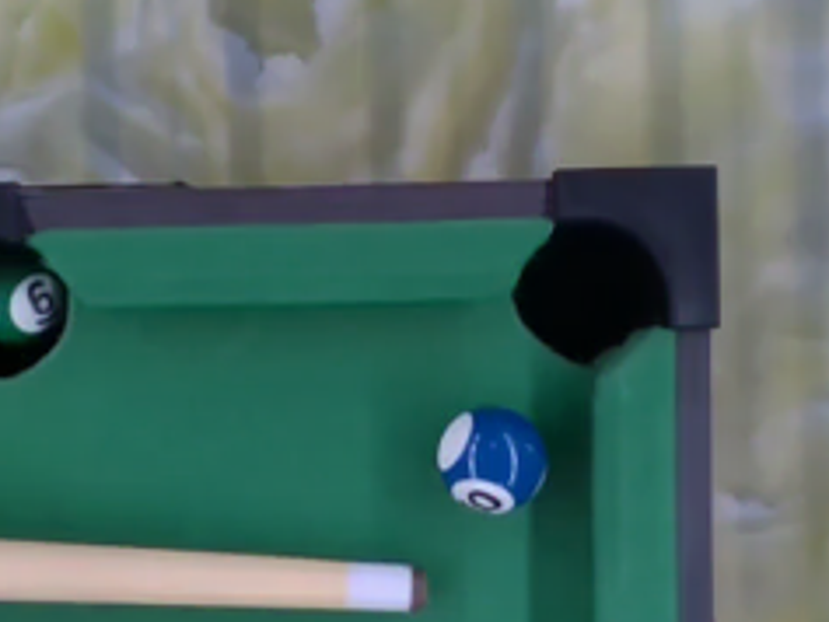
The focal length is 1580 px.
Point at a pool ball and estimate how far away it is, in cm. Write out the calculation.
Pixel: (491, 445)
Opposite edges: (438, 461), (543, 461)
Size in the image = 543 - 438 = 105 px
Actual size ≈ 2.5 cm
Distance from the camera = focal length · actual size / size in the image = 1580 · 2.5 / 105 = 37.6 cm
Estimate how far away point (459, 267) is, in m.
0.37
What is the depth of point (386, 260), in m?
0.37
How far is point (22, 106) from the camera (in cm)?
44.1
